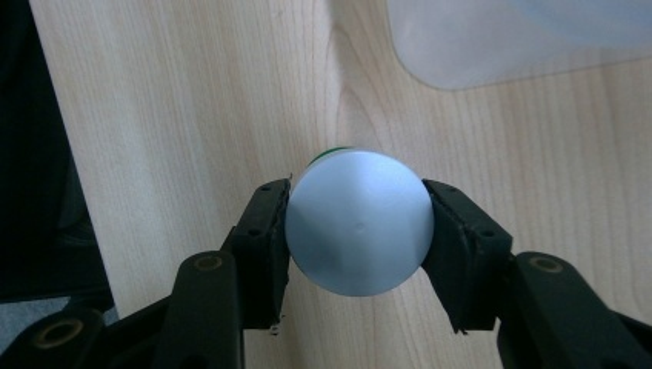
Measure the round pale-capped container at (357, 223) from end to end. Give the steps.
Physical size ≈ 3.9 cm
Endpoints: (286, 209), (431, 238)
Size in the image = sqrt((431 - 286)^2 + (238 - 209)^2) = 148 px
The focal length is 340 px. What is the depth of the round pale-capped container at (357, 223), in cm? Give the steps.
Depth = focal length * physical size / size in the image = 340 * 3.9 / 148 = 9.0 cm
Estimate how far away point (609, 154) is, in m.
0.16
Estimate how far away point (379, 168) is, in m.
0.09
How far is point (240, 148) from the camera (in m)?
0.16
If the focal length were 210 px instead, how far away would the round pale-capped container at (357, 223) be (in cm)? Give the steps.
Depth = focal length * physical size / size in the image = 210 * 3.9 / 148 = 5.5 cm
